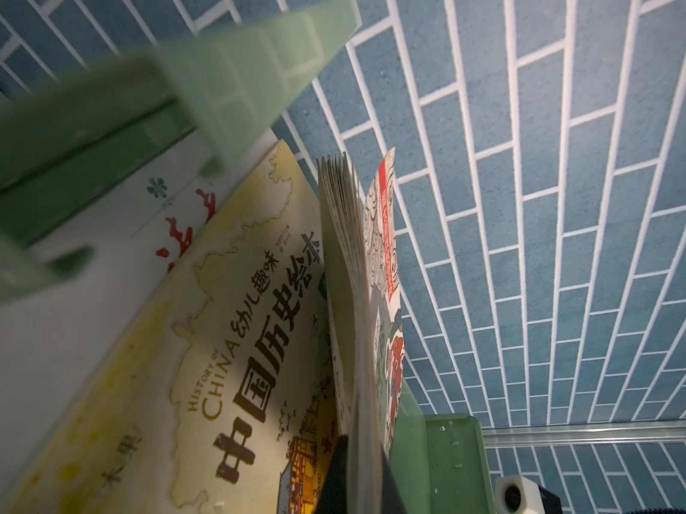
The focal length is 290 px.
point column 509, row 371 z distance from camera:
528 mm
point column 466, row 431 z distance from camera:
425 mm
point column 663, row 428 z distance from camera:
564 mm
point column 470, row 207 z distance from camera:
334 mm
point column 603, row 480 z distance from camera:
563 mm
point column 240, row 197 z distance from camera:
153 mm
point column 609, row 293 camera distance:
377 mm
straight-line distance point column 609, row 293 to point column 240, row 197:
482 mm
